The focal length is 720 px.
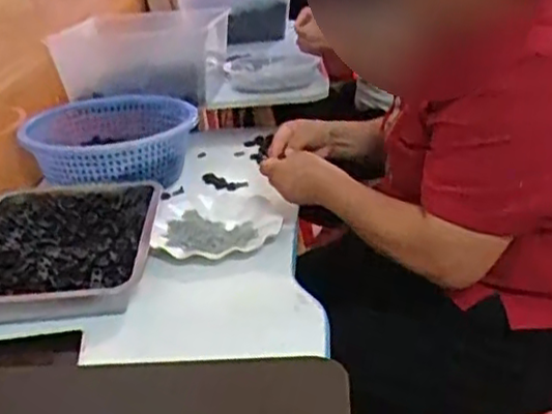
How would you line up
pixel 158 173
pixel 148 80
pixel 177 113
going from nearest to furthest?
pixel 158 173, pixel 177 113, pixel 148 80

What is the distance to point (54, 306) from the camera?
83.5 cm

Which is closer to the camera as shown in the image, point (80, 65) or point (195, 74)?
point (195, 74)

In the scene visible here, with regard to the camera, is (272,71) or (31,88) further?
(272,71)

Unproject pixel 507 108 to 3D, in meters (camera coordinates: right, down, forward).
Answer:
(0.267, -0.114, 0.825)

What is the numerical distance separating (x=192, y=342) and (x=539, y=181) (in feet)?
1.657

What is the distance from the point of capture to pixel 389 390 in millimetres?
981

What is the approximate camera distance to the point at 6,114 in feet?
4.144

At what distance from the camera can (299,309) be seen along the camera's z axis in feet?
2.702

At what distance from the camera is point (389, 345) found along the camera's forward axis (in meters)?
0.941

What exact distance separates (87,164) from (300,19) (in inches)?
36.79

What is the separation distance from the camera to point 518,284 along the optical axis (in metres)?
0.831

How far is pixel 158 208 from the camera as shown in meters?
1.066

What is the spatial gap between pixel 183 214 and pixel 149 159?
145 millimetres

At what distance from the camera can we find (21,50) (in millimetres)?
1280

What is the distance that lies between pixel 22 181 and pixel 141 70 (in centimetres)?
36.6

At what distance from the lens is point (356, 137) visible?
1.052 meters

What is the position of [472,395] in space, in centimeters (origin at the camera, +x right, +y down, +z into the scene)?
(26.4, 25.3, 96.3)

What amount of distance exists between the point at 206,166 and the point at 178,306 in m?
0.438

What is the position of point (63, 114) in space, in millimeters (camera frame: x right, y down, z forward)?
(-399, -174, 1371)

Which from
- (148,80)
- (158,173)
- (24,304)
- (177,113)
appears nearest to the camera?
(24,304)

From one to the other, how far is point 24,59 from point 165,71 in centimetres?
26.4

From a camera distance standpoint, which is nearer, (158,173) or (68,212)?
(68,212)
